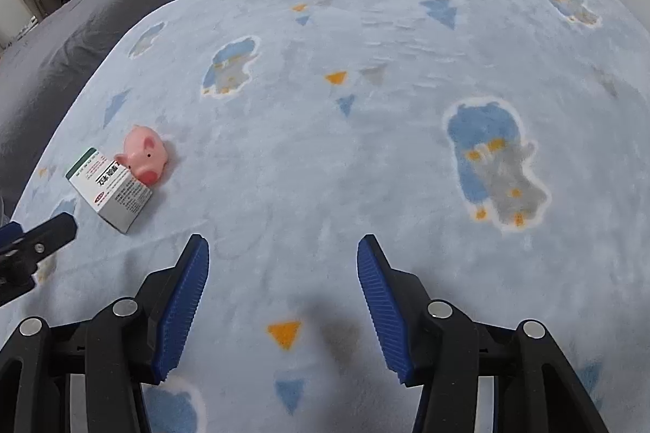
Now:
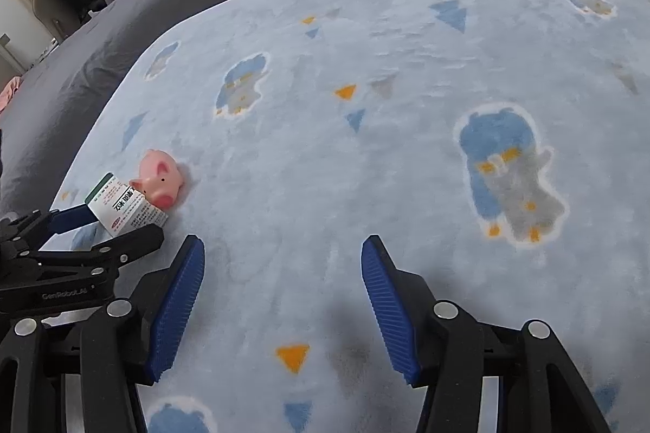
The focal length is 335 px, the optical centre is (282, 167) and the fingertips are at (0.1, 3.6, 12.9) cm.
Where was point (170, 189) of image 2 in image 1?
[156, 165]
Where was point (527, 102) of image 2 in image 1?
[514, 98]
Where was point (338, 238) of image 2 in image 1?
[331, 216]
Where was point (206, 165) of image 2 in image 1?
[193, 141]
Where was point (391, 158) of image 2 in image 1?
[384, 141]
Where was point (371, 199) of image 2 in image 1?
[364, 179]
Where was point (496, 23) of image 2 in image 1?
[486, 23]
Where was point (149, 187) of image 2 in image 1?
[135, 162]
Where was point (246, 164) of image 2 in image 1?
[236, 142]
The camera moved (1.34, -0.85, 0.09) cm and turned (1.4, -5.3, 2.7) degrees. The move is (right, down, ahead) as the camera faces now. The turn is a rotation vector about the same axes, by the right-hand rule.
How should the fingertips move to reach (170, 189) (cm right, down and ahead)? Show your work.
In image 1: (156, 165)
Lens distortion: small
With the camera's turn undone = (156, 165) rotated by (-1.4, 5.3, -2.7) degrees = (190, 178)
Shift in x = 190 - 170 = 20 px
Pixels from centre = 190 - 282 = -92 px
Depth = (focal length · move right - pixels from centre · move ahead) / shift = (335 · 1.34 - (-92) · 0.09) / 20 = (448.9 - (-8.28)) / 20 = 457.18 / 20 = 22.9 cm
Right of the camera ≈ -8.0 cm
Down from the camera ≈ 1.6 cm
From the fingertips = (right, down, depth) - fingertips = (-8.0, 1.6, 22.9) - (0.1, 3.6, 12.9) = (-8.1, -2.0, 10.0) cm
Would the fingertips close on that exact spot? no
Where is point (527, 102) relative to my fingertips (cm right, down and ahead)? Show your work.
In image 1: (514, 98)
Lens distortion: too large to triangulate
Estimated depth ≈ 15.8 cm
Right of the camera ≈ 14.7 cm
Down from the camera ≈ -3.9 cm
From the fingertips = (right, down, depth) - fingertips = (14.7, -3.9, 15.8) - (0.1, 3.6, 12.9) = (14.6, -7.5, 2.9) cm
Would the fingertips close on that exact spot? no
